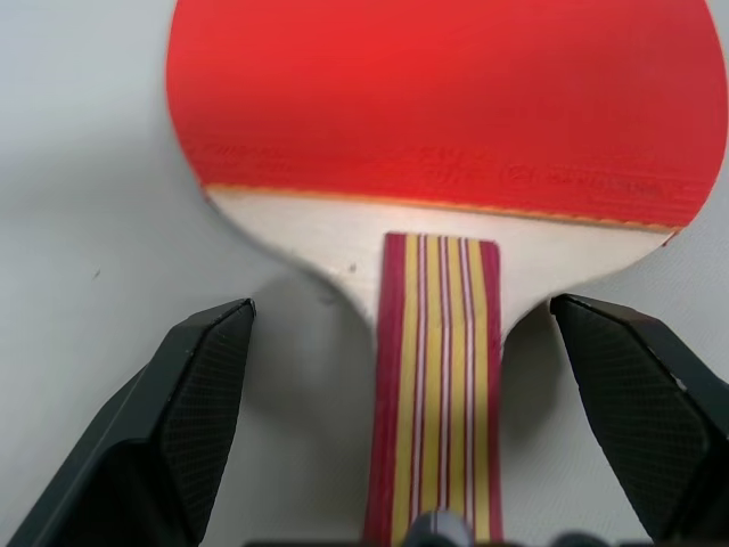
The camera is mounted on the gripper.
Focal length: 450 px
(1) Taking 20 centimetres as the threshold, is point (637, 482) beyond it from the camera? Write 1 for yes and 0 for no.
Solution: 0
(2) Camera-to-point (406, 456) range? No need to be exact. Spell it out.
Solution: eight centimetres
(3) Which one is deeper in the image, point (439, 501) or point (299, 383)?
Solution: point (299, 383)
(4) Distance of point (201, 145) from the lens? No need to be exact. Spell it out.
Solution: eleven centimetres
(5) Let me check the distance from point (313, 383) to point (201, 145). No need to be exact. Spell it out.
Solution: six centimetres
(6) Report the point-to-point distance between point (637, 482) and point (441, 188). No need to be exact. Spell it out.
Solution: seven centimetres
